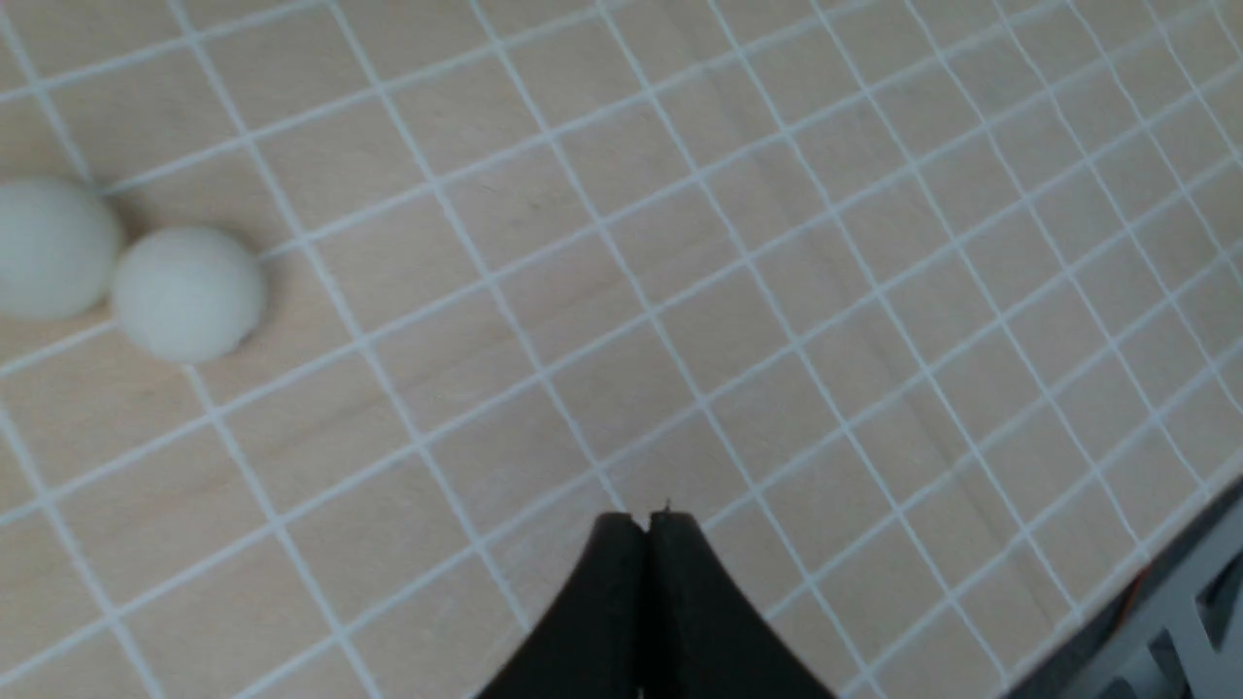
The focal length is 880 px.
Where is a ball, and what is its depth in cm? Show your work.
Location: (187, 280)
Edges: (189, 227), (189, 362)
Size in the image = 362 − 227 = 135 px
True size ≈ 3.8 cm
Depth = focal length × true size / size in the image = 880 × 3.8 / 135 = 24.8 cm
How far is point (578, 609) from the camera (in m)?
0.09
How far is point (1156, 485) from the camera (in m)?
0.39
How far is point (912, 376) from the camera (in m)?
0.36
